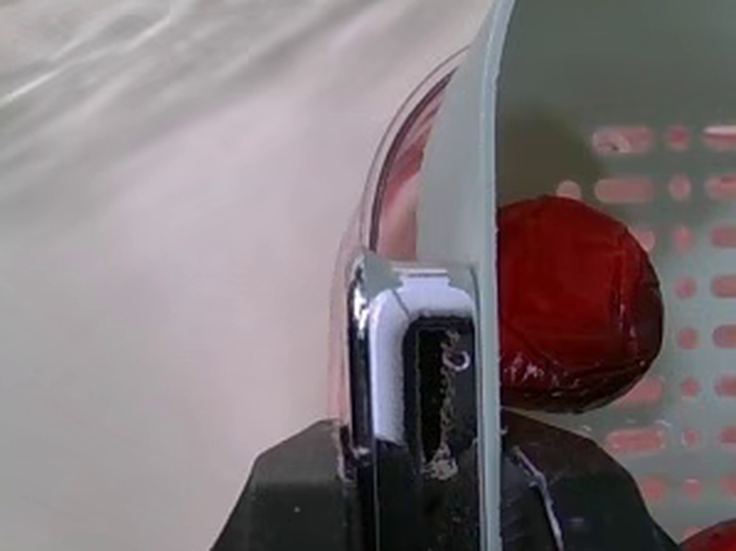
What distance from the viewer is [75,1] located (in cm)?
23.3

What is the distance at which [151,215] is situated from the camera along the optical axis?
0.747 ft

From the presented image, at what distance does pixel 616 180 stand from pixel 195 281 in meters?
0.110

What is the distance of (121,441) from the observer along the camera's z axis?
218mm

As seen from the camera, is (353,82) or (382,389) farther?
(353,82)

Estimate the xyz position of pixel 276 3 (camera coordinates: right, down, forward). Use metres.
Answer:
(-0.023, -0.065, 0.241)

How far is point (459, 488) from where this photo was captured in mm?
77

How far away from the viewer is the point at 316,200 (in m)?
0.234

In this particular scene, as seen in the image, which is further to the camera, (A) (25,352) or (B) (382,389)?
(A) (25,352)

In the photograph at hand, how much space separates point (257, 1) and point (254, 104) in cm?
2.6

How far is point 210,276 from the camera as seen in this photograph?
0.227 meters

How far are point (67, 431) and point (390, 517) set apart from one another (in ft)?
0.517

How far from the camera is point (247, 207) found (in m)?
0.232

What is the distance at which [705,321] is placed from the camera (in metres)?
0.154

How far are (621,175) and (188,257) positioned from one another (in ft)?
0.369

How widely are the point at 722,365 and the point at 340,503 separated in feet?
0.323

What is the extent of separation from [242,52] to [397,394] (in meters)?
0.175

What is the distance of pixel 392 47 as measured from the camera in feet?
0.799

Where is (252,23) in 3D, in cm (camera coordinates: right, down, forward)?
(-2.8, -6.0, 23.9)

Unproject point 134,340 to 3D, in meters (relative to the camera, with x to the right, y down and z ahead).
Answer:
(-0.054, 0.015, 0.222)
